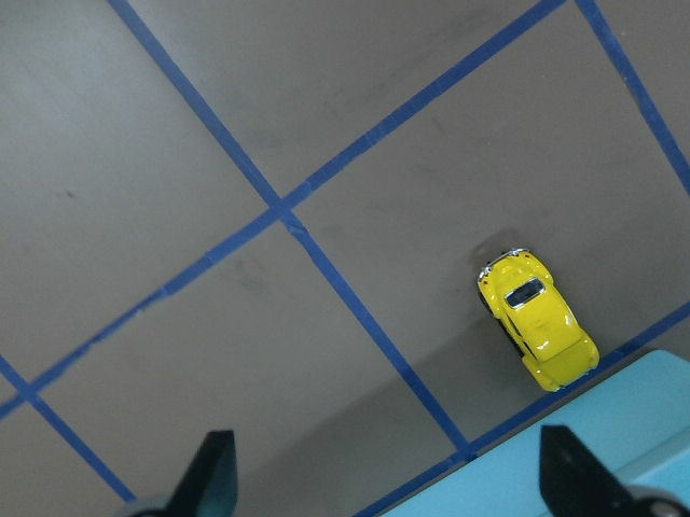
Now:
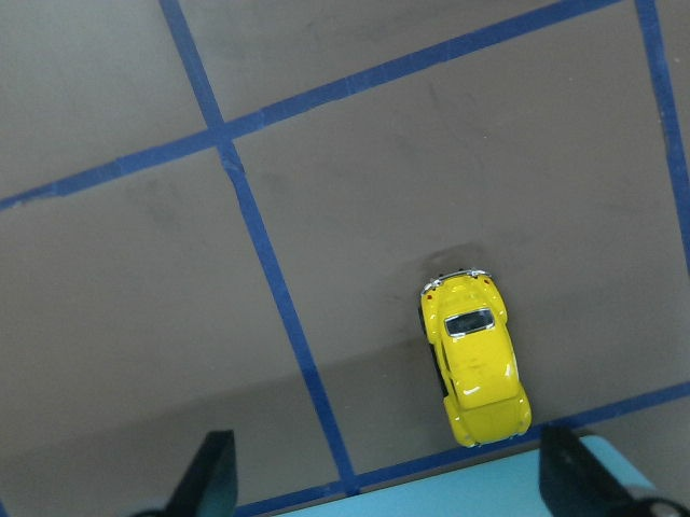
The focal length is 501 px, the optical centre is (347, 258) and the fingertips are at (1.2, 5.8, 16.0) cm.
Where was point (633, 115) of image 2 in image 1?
[602, 87]
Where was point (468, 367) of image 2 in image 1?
[534, 328]
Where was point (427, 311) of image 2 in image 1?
[487, 294]
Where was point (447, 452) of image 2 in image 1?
[538, 401]
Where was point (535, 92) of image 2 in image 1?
[517, 95]
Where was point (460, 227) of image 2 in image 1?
[492, 220]
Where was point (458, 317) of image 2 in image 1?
[514, 291]
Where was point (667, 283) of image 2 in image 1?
[674, 208]
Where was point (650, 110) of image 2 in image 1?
[614, 78]
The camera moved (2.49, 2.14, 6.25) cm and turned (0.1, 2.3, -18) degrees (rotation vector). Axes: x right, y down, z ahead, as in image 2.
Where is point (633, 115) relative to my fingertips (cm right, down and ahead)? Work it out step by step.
In image 1: (602, 87)
Lens distortion: small
With the camera's turn undone = (602, 87) rotated by (-0.1, -2.3, 18) degrees = (616, 174)
Disparity in y = 174 - 115 = 59 px
Pixels from centre = 174 - 258 = -84 px
Depth = (focal length × move down - pixels from centre × move ahead) / disparity = (501 × 2.14 - (-84) × 6.25) / 59 = (1072.14 - (-525)) / 59 = 1597.14 / 59 = 27.1 cm
Right of the camera = (x - centre x) × depth / focal length = (633 - 347) × 27.1 / 501 = 15.5 cm
Down from the camera = (y - centre y) × depth / focal length = (115 - 258) × 27.1 / 501 = -7.7 cm
Offset = (right, down, depth) - fingertips = (15.5, -7.7, 27.1) - (1.2, 5.8, 16.0) = (14.3, -13.5, 11.1) cm
Between the fingers? no
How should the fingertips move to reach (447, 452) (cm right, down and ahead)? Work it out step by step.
In image 1: (538, 401)
Lens distortion: small
With the camera's turn undone = (538, 401) rotated by (-0.1, -2.3, 18) degrees = (463, 448)
Disparity in x = 463 - 447 = 16 px
Pixels from centre = 463 - 347 = 116 px
Depth = (focal length × move right - pixels from centre × move ahead) / disparity = (501 × 2.49 - 116 × 6.25) / 16 = (1247.49 - 725) / 16 = 522.49 / 16 = 32.7 cm
Right of the camera = (x - centre x) × depth / focal length = (447 - 347) × 32.7 / 501 = 6.5 cm
Down from the camera = (y - centre y) × depth / focal length = (452 - 258) × 32.7 / 501 = 12.7 cm
Offset = (right, down, depth) - fingertips = (6.5, 12.7, 32.7) - (1.2, 5.8, 16.0) = (5.3, 6.9, 16.7) cm
Between the fingers? no
